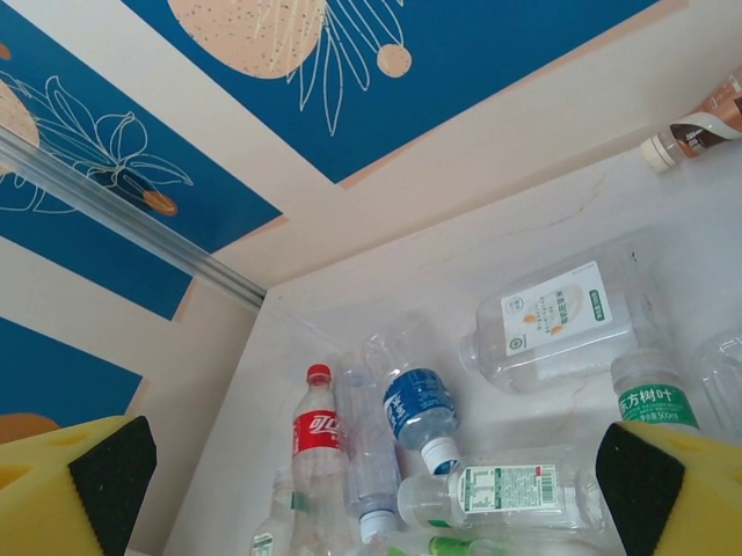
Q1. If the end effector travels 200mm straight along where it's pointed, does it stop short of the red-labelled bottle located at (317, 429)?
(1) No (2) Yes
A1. (2)

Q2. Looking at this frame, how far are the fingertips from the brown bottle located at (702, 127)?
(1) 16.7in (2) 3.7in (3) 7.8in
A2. (1)

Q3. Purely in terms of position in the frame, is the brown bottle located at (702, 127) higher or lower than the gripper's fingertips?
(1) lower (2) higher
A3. (2)

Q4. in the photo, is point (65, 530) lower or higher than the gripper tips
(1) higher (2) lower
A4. (2)

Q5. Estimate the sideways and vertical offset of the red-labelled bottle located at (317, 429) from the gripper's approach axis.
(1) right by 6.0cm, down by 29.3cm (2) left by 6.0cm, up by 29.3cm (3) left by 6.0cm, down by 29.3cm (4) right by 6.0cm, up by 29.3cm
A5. (3)

